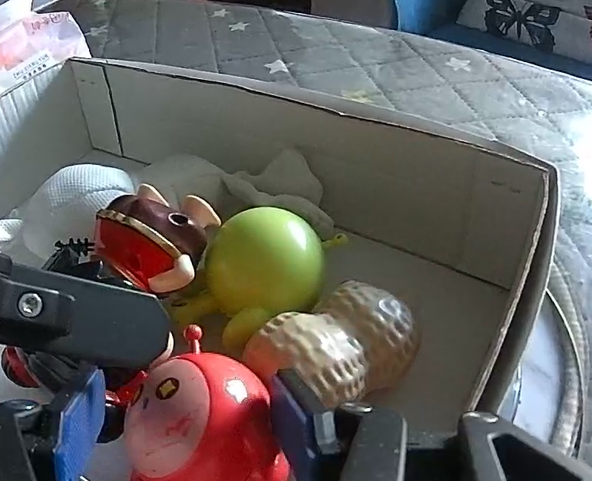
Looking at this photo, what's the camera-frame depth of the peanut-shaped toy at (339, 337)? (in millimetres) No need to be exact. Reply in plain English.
The depth is 193 millimetres.
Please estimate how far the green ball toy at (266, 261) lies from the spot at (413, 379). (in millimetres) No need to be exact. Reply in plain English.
My estimate is 77 millimetres.
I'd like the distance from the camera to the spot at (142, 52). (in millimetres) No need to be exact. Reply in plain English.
About 510 millimetres from the camera.
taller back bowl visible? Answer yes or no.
No.
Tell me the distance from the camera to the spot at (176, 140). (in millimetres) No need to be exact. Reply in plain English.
Roughly 316 millimetres from the viewpoint.
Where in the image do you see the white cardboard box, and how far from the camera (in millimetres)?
(431, 165), 245 millimetres
